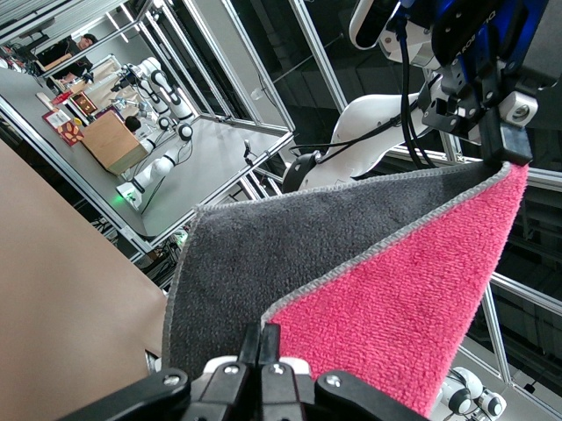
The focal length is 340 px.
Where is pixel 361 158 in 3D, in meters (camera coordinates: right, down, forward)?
(0.137, -0.099, 0.602)

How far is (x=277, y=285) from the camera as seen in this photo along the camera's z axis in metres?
0.198

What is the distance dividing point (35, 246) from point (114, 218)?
1098 millimetres

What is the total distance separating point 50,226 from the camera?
3.007ft

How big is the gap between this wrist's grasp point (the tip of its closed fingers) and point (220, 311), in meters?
0.036

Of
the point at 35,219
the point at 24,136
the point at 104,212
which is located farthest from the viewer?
the point at 104,212

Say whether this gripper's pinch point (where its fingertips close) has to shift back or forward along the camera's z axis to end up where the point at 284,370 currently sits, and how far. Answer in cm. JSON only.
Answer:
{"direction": "back", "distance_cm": 4.7}

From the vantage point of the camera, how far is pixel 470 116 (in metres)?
0.275

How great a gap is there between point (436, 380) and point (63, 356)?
0.626 m

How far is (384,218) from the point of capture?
21.8 cm

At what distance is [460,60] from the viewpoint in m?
0.289

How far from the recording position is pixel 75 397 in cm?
52.3

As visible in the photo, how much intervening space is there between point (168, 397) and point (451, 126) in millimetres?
304

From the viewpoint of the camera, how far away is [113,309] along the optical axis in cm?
89.4

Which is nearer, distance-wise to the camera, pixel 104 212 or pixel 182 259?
pixel 182 259

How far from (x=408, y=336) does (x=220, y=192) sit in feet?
6.462

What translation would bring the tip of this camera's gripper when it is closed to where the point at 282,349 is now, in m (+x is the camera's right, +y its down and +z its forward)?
(0.010, 0.006, 0.008)

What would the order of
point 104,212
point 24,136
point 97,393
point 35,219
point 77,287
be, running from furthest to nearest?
point 104,212 → point 24,136 → point 35,219 → point 77,287 → point 97,393

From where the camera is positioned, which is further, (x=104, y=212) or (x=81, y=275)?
(x=104, y=212)

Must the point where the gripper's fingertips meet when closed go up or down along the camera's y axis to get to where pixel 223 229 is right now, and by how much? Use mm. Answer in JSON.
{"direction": "up", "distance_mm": 52}

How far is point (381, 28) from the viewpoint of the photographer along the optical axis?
0.365m

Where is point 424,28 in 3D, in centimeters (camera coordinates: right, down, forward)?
(14.4, -19.1, 34.6)

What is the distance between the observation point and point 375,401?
0.099 meters

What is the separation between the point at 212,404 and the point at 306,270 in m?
0.116

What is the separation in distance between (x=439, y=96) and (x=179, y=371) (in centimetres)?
35.5

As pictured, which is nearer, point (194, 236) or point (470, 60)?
point (194, 236)

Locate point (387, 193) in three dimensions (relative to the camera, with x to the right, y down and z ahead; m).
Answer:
(0.070, -0.014, 0.229)
